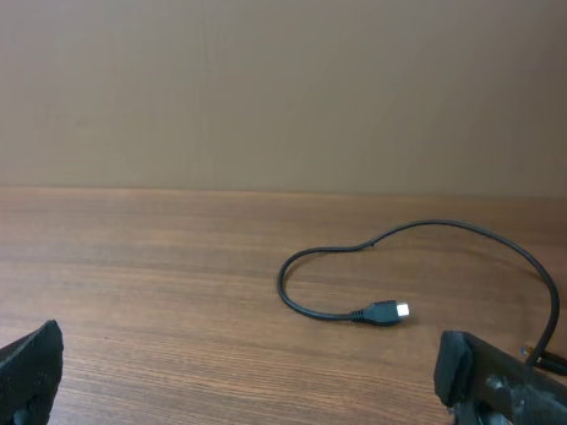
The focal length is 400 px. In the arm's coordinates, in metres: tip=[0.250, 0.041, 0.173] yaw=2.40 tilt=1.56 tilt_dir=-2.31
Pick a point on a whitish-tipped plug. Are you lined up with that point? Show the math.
Whitish-tipped plug: at (391, 311)
Where the gripper would land if lowered vertically: below the image
Error right in the image ~ 0.107 m
Error up in the image ~ 0.205 m
Image right, in the arm's axes = (cos(yaw), sin(yaw)) = (cos(2.40), sin(2.40)) = (-0.737, 0.675)
Image up, in the arm's axes = (-sin(yaw), cos(yaw)) = (-0.675, -0.737)
Move = error right * image right + error up * image up = 0.107 * (-0.737, 0.675) + 0.205 * (-0.675, -0.737) = (-0.217, -0.079) m
Goal = tip + move = (0.250, 0.041) + (-0.217, -0.079) = (0.033, -0.038) m
Distance to move = sqrt((-0.217)**2 + (-0.079)**2) = 0.231 m
Lined up (within 0.02 m)? 0.231 >= 0.02, so no
